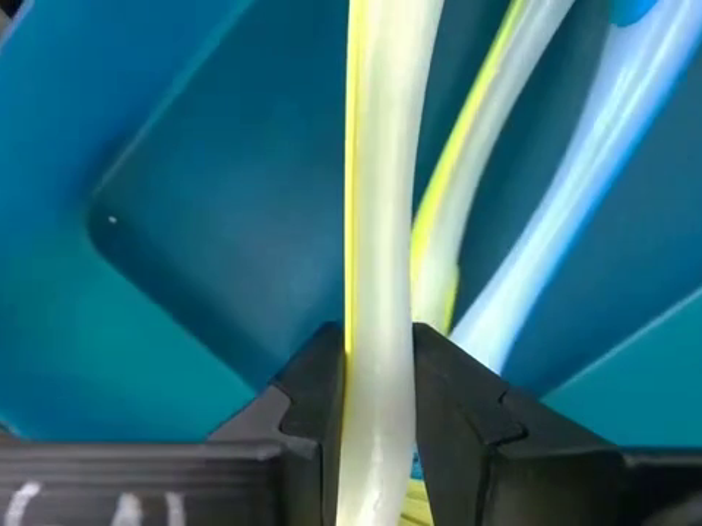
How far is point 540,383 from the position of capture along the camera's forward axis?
0.17 metres

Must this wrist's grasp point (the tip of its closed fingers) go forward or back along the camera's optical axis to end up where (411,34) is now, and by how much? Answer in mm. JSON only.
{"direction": "back", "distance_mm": 23}

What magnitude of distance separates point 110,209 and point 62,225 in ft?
0.05

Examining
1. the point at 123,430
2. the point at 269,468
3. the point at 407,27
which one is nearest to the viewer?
the point at 269,468

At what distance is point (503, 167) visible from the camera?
14.9cm

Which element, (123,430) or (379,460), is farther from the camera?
(123,430)

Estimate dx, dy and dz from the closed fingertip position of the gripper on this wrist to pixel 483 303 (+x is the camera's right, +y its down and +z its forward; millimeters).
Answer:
(34, -7, 42)

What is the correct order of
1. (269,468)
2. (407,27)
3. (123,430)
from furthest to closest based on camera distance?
(123,430) > (407,27) > (269,468)

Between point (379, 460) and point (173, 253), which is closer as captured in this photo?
point (379, 460)

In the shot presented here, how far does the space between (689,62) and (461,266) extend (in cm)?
8.5

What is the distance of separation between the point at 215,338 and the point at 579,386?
0.442ft

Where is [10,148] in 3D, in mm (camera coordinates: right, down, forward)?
(-85, -29, 115)

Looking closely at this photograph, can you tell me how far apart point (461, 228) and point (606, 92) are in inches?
2.18

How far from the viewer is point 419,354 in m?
0.09

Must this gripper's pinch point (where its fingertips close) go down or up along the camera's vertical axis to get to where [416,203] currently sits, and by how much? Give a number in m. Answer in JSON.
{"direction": "up", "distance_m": 0.039}

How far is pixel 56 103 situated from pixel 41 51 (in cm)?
1.7

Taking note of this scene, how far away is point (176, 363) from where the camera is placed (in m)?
0.17

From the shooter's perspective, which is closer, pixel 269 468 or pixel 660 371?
pixel 269 468

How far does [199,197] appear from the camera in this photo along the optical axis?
0.16 metres

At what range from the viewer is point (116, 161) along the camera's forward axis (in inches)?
6.17

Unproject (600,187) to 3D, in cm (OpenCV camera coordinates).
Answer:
(7.3, -2.2, 14.1)

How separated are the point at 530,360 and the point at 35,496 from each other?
16.2 cm

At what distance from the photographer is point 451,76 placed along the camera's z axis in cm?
13.7

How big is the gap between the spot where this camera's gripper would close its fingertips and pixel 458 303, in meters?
0.05

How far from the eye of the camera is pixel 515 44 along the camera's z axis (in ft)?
0.43

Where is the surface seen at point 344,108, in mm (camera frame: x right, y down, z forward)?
(-2, -47, 145)

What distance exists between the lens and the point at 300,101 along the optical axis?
14.9cm
